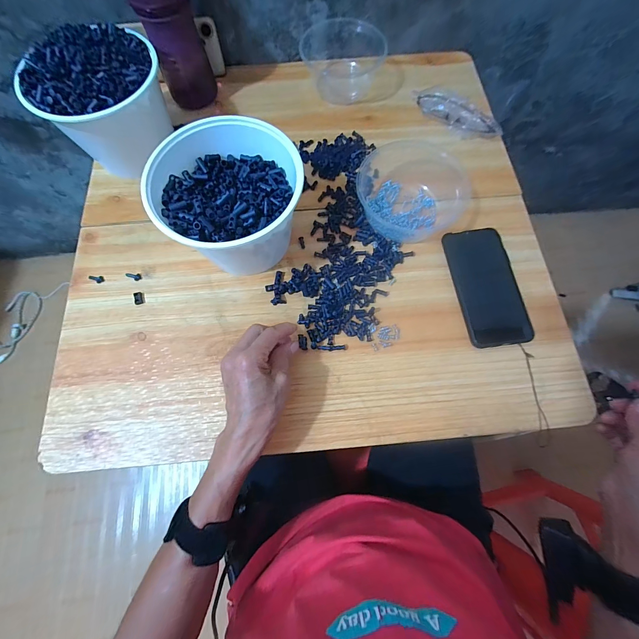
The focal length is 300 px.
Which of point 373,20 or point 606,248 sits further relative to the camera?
point 606,248

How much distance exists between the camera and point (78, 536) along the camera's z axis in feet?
2.489

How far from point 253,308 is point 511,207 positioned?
40.5 centimetres

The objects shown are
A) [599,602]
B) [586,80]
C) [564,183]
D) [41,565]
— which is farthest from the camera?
[564,183]

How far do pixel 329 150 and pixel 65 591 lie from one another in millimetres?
1170

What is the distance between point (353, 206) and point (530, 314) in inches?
11.04

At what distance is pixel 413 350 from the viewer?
14.63 inches

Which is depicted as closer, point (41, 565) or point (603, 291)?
point (41, 565)

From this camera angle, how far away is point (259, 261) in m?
0.388

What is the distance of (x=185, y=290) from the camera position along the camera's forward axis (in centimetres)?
39.8

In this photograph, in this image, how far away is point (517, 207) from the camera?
0.442m

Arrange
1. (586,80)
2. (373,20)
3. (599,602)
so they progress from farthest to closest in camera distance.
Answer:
1. (586,80)
2. (373,20)
3. (599,602)

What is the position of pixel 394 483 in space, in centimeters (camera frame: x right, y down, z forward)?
(12.2, 26.5, 48.0)

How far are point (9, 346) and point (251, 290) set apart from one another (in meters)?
0.994

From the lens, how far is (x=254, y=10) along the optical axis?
465 mm

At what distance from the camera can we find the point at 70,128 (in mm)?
375

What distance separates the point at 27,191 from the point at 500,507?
1.480 m

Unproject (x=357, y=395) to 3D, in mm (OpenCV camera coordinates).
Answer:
(46, 91, 356)

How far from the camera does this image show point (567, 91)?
2.122 ft

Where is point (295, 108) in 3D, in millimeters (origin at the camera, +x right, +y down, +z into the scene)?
(-41, -363, 512)

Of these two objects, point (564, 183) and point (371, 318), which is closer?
point (371, 318)

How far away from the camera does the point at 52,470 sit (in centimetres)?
33.5

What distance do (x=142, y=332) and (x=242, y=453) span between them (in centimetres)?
21.8
